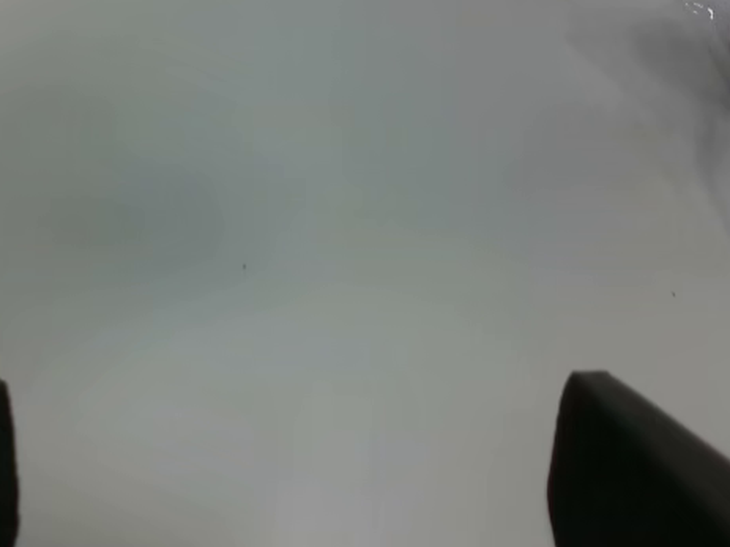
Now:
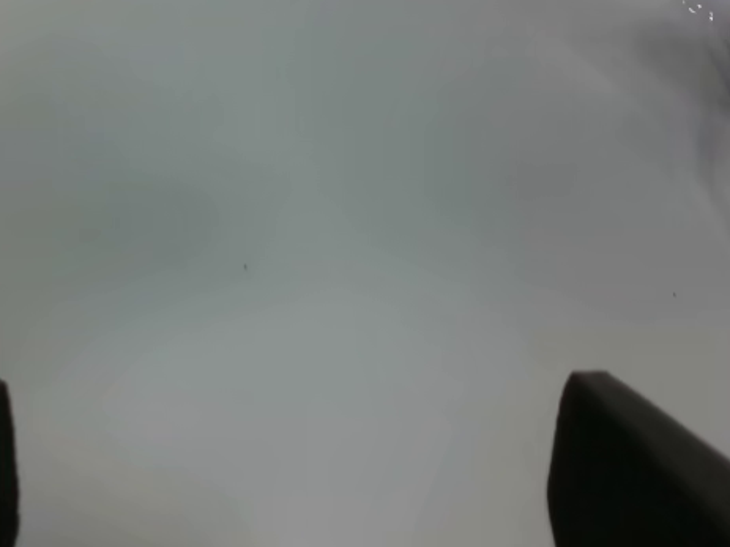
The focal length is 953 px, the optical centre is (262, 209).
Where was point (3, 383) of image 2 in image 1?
[4, 383]
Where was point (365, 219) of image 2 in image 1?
[364, 220]
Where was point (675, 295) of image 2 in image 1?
[676, 296]
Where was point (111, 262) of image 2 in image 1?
[110, 262]
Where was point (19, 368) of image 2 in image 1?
[18, 368]
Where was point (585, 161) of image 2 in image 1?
[586, 161]
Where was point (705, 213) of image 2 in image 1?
[706, 213]
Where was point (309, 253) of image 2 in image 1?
[309, 253]
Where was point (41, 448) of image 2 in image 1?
[40, 449]
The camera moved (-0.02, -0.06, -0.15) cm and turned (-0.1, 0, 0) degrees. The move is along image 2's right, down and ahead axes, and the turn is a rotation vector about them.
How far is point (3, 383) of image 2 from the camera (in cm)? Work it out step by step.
Match in image 1: (4, 383)
Lens distortion: small
With the camera's turn undone = (4, 383) rotated by (0.1, 0, 0) degrees = (4, 381)
Parallax in y = 381 - 383 = -2 px, too small to triangulate
Estimated depth ~ 34.8 cm
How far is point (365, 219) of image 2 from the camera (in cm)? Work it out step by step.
Match in image 1: (364, 220)
Lens distortion: small
With the camera's turn undone = (364, 220) rotated by (0.1, 0, 0) degrees = (364, 218)
Parallax in x = 364 - 365 = -1 px, too small to triangulate
Estimated depth ~ 41.5 cm
